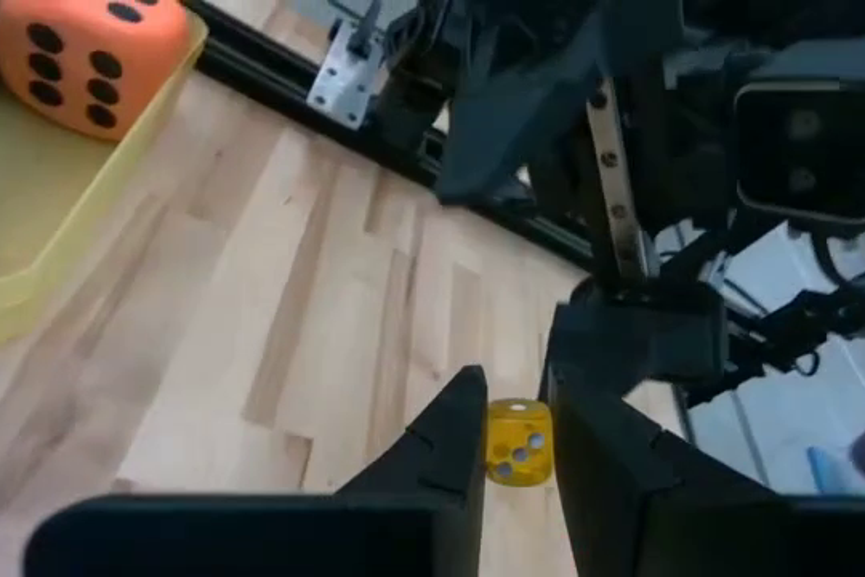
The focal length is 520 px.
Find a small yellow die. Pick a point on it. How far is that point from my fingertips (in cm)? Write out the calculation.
Where the fingertips would meet: pixel (520, 384), depth ~ 11.0 cm
Small yellow die: pixel (516, 444), depth ~ 10.1 cm
Forward = object depth - fingertip depth = 10.1 - 11.0 = -0.9 cm
Right of the fingertips ~ -0.1 cm
Down from the fingertips ~ 1.0 cm
Total distance = sqrt(forward**2 + right**2 + down**2) = sqrt((-0.9)**2 + (-0.1)**2 + 1.0**2) = 1.3 cm
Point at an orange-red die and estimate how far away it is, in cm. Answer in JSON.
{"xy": [92, 66], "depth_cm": 29.4}
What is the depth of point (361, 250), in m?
0.414
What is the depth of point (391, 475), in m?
0.062
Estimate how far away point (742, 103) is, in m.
0.160
